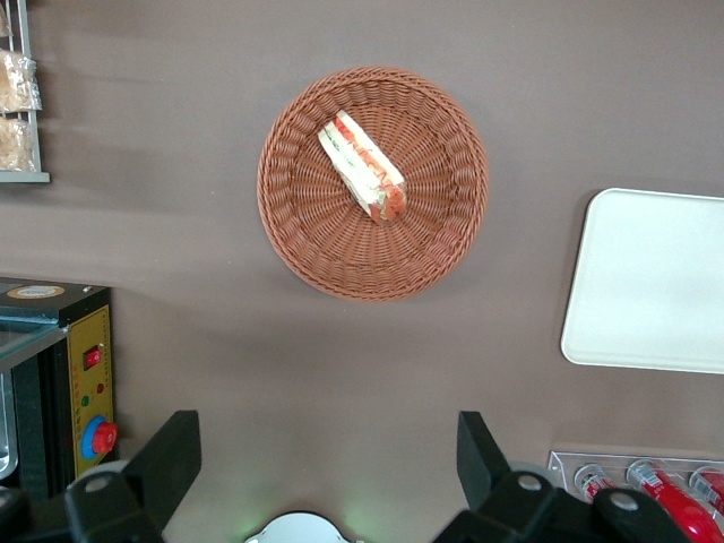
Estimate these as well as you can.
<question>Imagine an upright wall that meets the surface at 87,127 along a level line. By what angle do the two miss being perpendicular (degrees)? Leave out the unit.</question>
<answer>0</answer>
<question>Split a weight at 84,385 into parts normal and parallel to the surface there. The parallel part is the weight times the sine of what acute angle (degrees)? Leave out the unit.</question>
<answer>90</answer>
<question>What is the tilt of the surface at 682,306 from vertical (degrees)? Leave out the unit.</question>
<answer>90</answer>
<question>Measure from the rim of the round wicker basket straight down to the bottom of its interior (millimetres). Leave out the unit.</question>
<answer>46</answer>
